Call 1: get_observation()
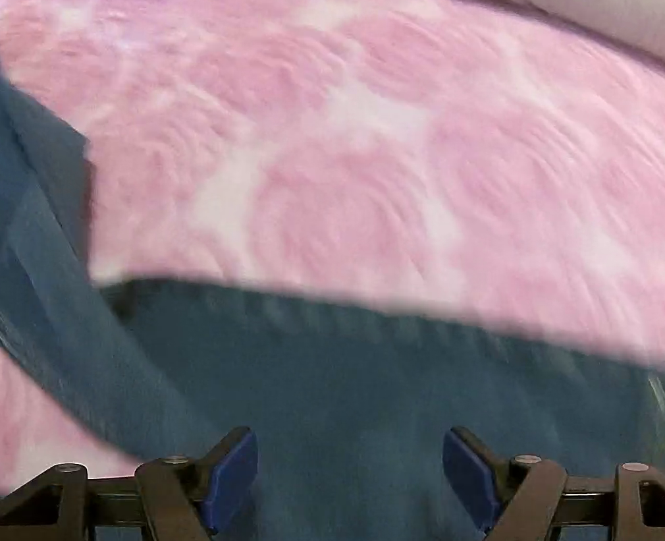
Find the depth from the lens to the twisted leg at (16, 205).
It's 282 mm away.

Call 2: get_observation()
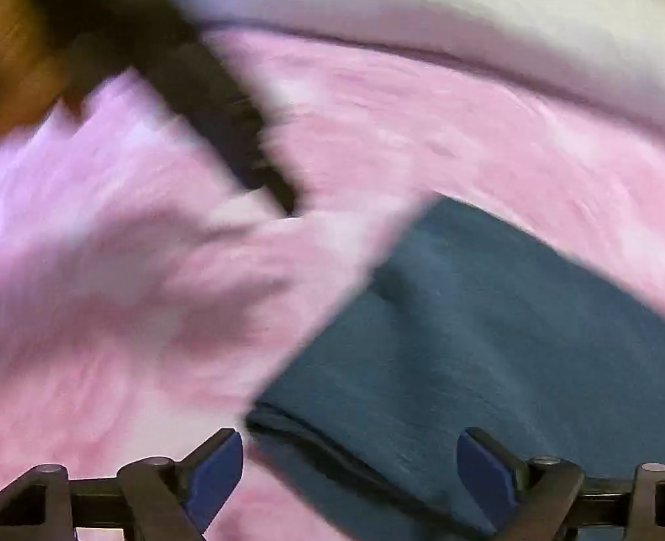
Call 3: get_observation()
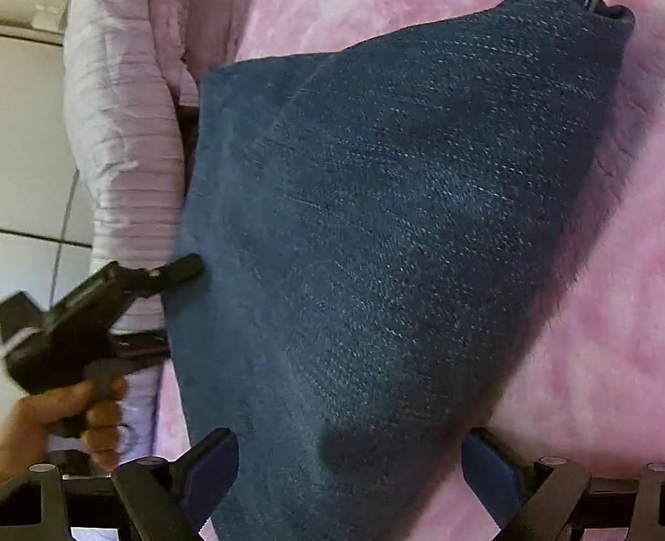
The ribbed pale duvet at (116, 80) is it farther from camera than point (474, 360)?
Yep

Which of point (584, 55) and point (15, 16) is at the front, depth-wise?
Point (584, 55), it seems.

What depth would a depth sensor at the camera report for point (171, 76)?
Roughly 630 mm.

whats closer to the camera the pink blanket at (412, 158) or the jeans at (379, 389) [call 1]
The jeans are nearer the lens.

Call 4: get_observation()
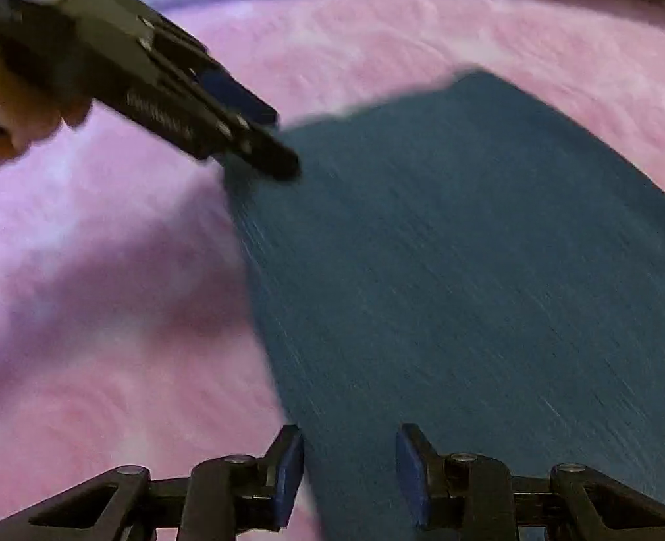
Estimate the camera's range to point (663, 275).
Roughly 209 mm from the viewpoint.

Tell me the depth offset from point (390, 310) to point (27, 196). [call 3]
By about 1555 mm.

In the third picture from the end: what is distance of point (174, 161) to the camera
290 mm from the camera.

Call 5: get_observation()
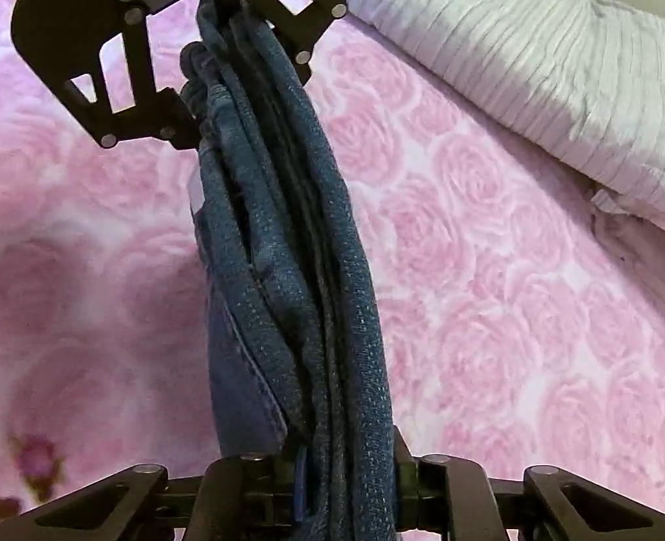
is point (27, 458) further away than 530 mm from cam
Nope

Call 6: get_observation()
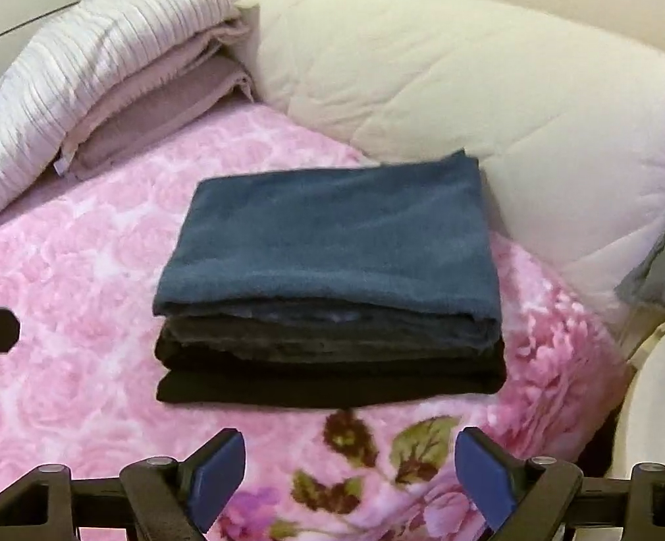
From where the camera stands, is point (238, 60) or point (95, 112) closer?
Point (95, 112).

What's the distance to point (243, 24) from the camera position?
Approximately 904 mm.

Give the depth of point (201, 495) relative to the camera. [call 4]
78 mm.

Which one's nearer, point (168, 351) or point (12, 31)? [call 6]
Point (168, 351) is closer.

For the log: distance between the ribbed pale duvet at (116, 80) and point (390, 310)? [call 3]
Around 584 mm.

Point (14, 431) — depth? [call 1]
Depth: 210 mm.

